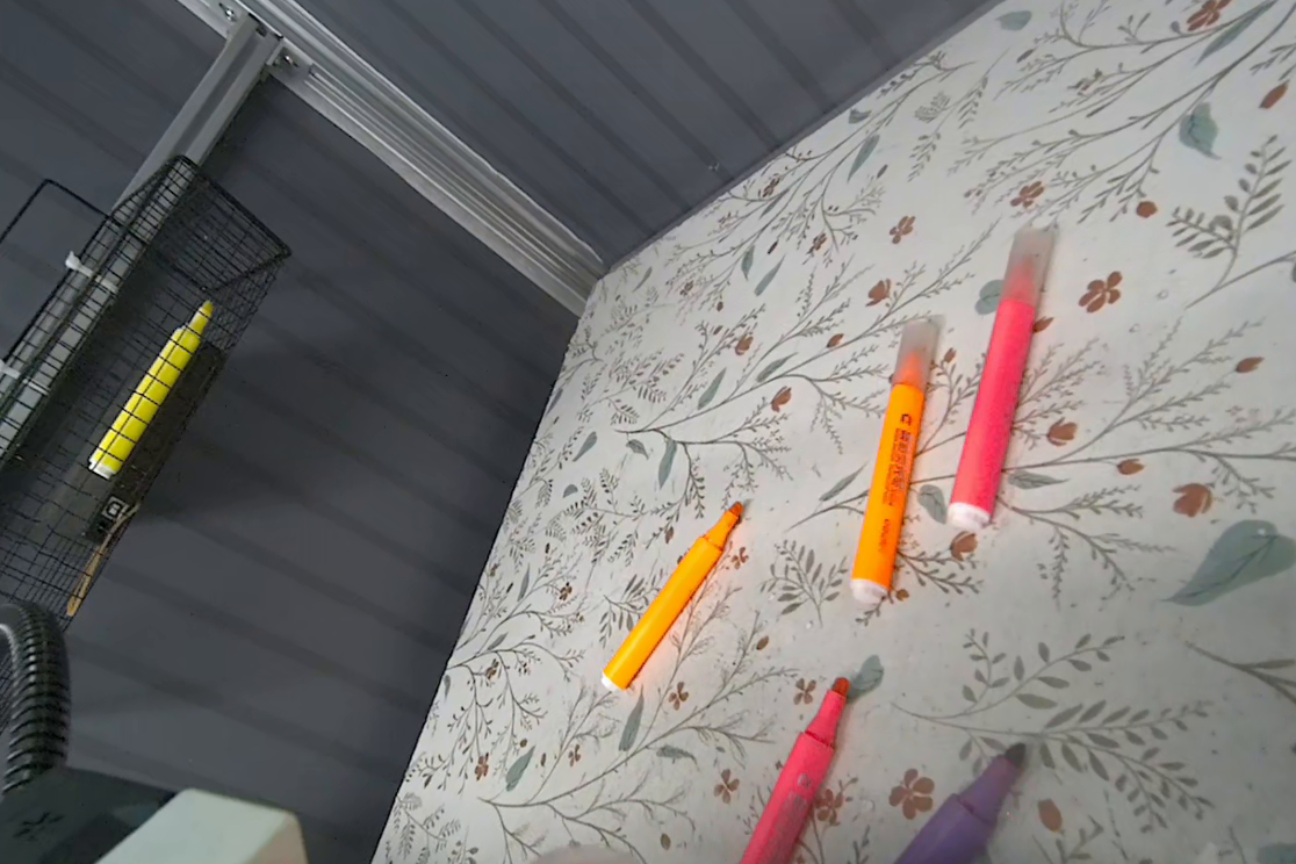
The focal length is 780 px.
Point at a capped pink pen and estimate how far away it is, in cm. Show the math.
Position in the image: (993, 389)
Edges: (966, 532), (1039, 227)
Apparent size = √((1039 - 966)² + (532 - 227)²) = 314 px
Actual size ≈ 13.6 cm
Distance = focal length · actual size / apparent size = 780 · 13.6 / 314 = 33.8 cm
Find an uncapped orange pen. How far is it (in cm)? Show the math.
Position in the image: (670, 602)
Edges: (612, 686), (737, 504)
Apparent size = √((737 - 612)² + (686 - 504)²) = 221 px
Actual size ≈ 11.8 cm
Distance = focal length · actual size / apparent size = 780 · 11.8 / 221 = 41.6 cm
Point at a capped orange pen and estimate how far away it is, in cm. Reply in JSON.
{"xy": [885, 474], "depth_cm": 34.3}
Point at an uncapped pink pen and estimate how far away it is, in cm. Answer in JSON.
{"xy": [778, 836], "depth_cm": 30.7}
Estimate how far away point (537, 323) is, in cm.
83.4
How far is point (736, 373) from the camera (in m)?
0.509
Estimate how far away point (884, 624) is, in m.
0.323
